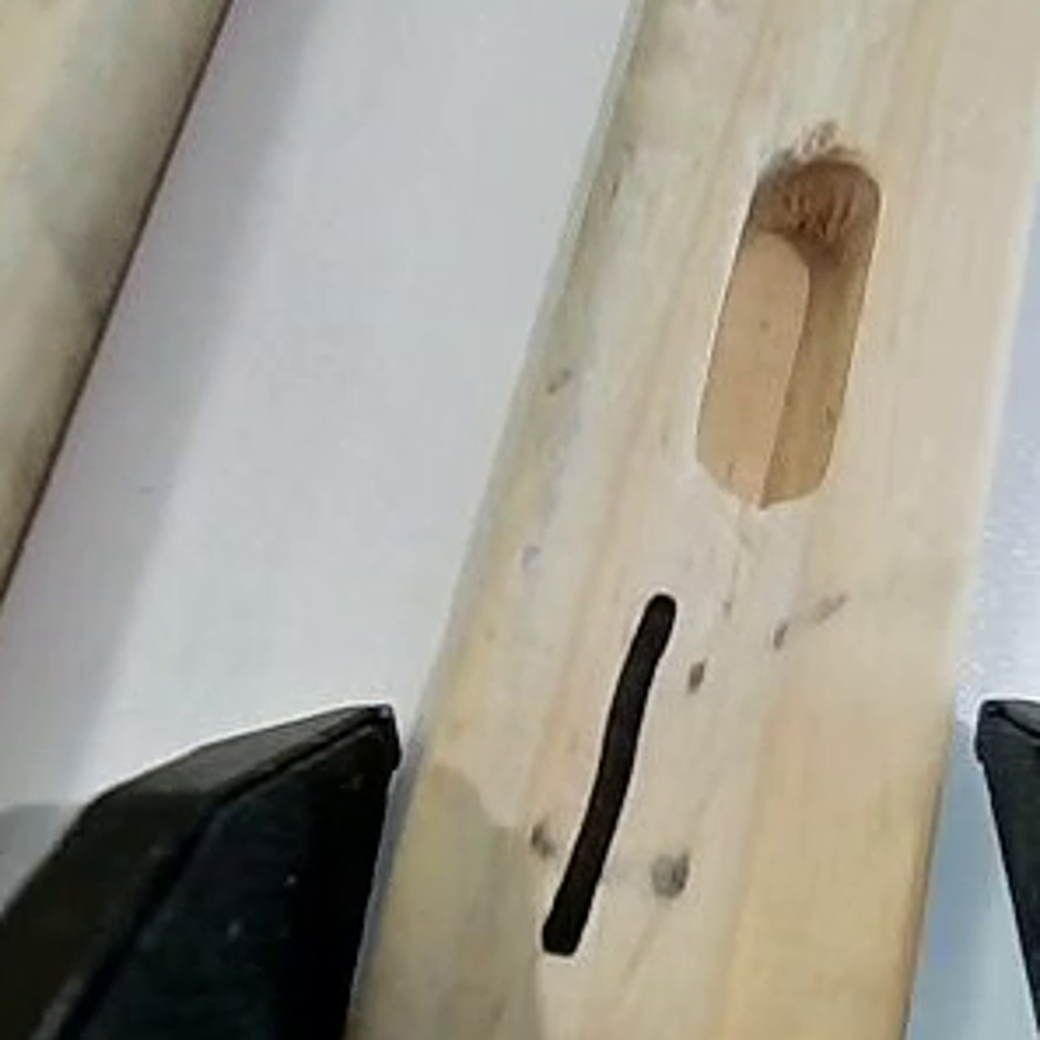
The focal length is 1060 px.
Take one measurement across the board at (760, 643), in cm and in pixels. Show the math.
Actual span ≈ 4.3 cm
Endpoints: (461, 598), (953, 673)
Span in the image = sqrt((953 - 461)^2 + (673 - 598)^2) = 498 px
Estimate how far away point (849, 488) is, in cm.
9.4
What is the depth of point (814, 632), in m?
0.091
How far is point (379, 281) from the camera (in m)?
0.120
